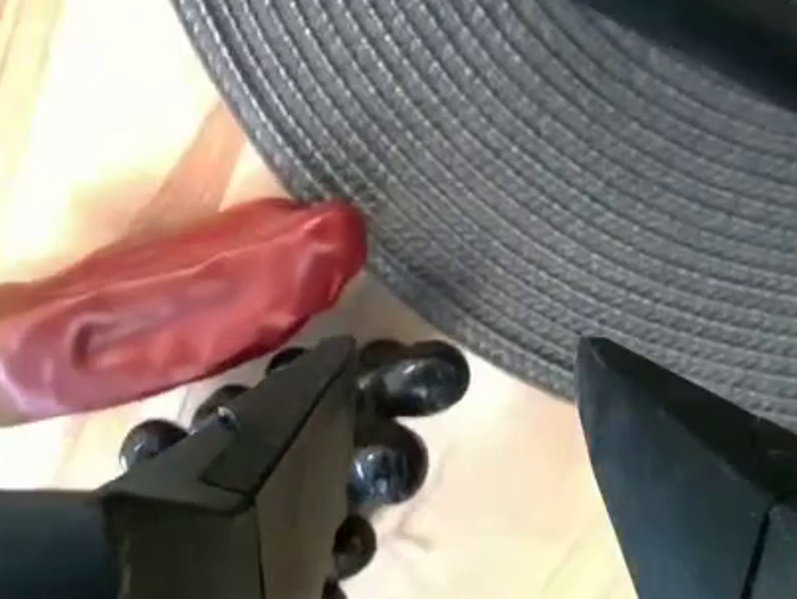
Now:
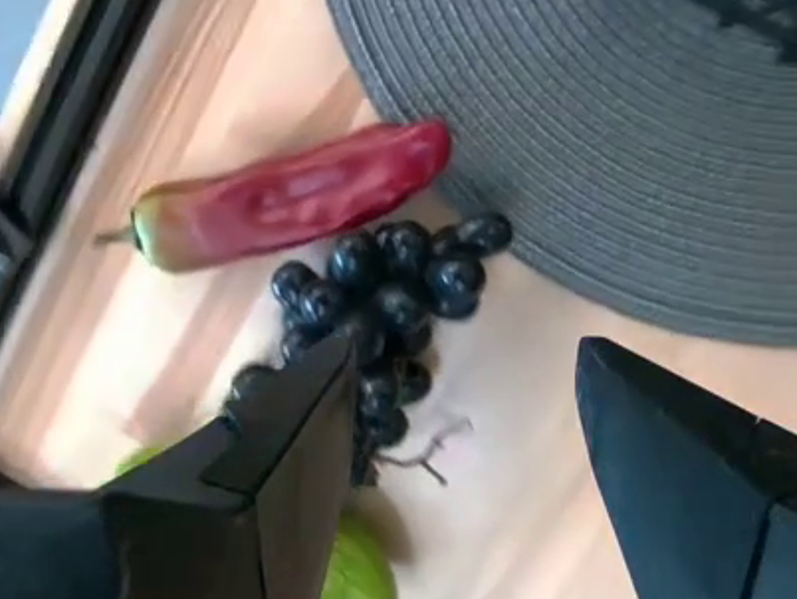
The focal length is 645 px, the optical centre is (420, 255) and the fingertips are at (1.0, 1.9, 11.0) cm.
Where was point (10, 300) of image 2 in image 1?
out of view
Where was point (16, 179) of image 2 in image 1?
out of view
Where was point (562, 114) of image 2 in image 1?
[543, 148]
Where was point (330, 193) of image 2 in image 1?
[193, 321]
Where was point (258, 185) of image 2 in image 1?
[88, 311]
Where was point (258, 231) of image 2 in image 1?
[95, 378]
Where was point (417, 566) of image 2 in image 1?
out of view
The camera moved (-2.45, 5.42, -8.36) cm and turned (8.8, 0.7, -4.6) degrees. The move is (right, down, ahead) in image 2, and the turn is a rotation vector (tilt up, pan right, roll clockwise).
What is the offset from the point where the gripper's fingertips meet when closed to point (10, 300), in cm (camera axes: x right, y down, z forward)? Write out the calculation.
In image 1: out of view, so can't triangulate
Depth ≈ 27.9 cm
Right of the camera ≈ -17.9 cm
Down from the camera ≈ 2.0 cm
From the fingertips = (right, down, depth) − fingertips = (-17.9, 2.0, 27.9) − (1.0, 1.9, 11.0) = (-18.9, 0.1, 16.9) cm
Is that point where the fingertips would close? no
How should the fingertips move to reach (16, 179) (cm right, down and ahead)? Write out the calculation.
In image 1: out of view, so can't triangulate
Depth ≈ 26.2 cm
Right of the camera ≈ -16.6 cm
Down from the camera ≈ -3.1 cm
From the fingertips = (right, down, depth) − fingertips = (-16.6, -3.1, 26.2) − (1.0, 1.9, 11.0) = (-17.6, -5.0, 15.2) cm
Is that point where the fingertips would close? no
